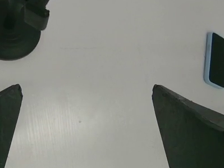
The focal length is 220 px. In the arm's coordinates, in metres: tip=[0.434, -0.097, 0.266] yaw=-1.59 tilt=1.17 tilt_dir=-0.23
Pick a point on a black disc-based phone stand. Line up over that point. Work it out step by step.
Black disc-based phone stand: pixel (7, 33)
Where the gripper would land: (23, 105)
Error right in the picture ≈ -0.036 m
Error up in the picture ≈ 0.116 m
Picture right, in the arm's axes = (cos(yaw), sin(yaw)) = (cos(-1.59), sin(-1.59)) = (-0.019, -1.000)
Picture up, in the arm's axes = (-sin(yaw), cos(yaw)) = (1.000, -0.019)
Move = error right × picture right + error up × picture up = -0.036 × (-0.019, -1.000) + 0.116 × (1.000, -0.019) = (0.117, 0.034) m
Goal = tip + move = (0.434, -0.097) + (0.117, 0.034) = (0.551, -0.063) m
Length of the move = √(0.117² + 0.034²) = 0.122 m
Lined up to begin with (within 0.02 m)? 0.122 ≥ 0.02, so no
